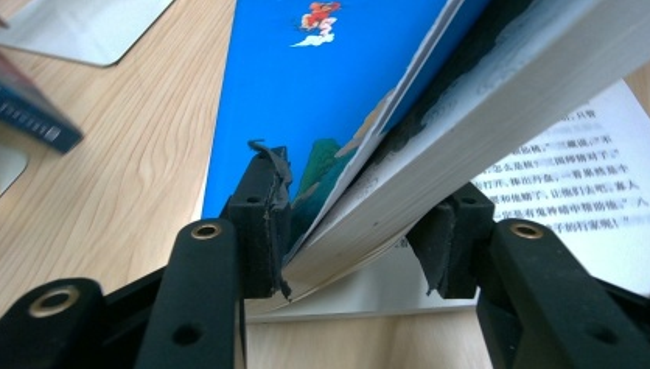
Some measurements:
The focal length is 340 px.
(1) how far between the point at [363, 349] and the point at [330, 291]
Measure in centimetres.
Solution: 2.3 cm.
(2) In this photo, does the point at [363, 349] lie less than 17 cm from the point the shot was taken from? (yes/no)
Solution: Yes.
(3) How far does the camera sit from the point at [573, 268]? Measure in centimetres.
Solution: 6.0 cm.
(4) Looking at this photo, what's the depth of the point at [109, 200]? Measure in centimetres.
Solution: 16.8 cm.
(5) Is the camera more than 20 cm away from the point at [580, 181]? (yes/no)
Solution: No.
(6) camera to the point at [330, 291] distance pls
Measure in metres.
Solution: 0.127 m.
